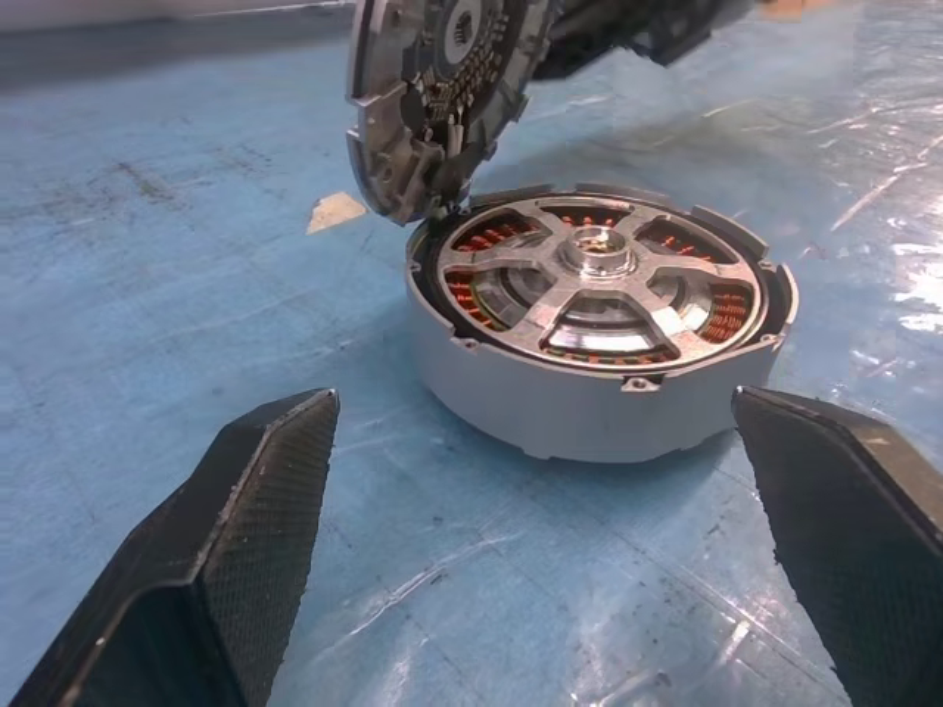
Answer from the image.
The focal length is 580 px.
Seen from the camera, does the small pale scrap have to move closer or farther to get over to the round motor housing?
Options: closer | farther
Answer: closer
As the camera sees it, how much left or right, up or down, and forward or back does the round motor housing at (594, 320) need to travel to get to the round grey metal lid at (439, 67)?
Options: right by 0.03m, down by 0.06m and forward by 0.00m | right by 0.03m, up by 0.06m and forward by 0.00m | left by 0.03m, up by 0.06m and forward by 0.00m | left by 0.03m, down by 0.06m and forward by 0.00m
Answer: left by 0.03m, up by 0.06m and forward by 0.00m
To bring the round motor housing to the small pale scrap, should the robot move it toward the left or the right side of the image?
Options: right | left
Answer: left
